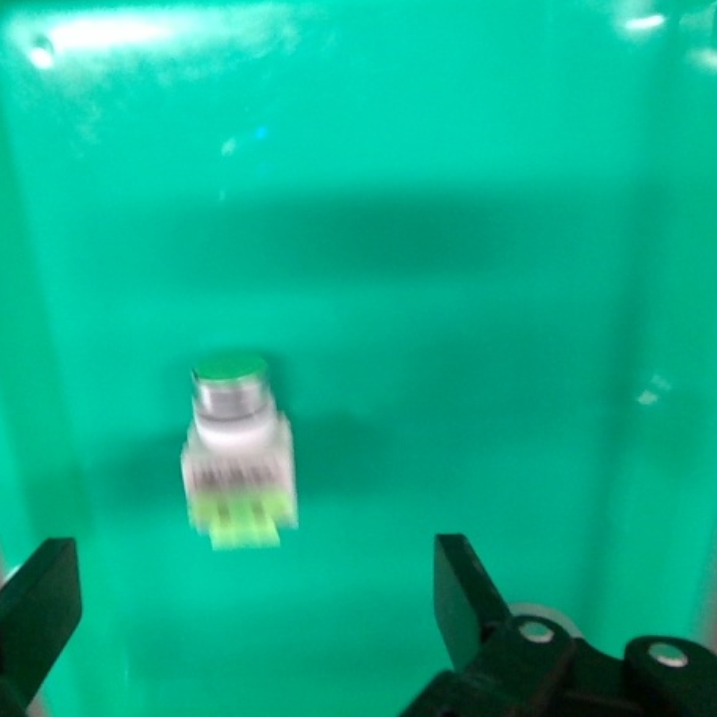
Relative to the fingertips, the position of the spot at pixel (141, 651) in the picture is lower.
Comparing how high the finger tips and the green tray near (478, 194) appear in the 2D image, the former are lower.
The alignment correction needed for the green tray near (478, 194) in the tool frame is 70 mm to the right and 109 mm up.
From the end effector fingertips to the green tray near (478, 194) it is 137 mm.
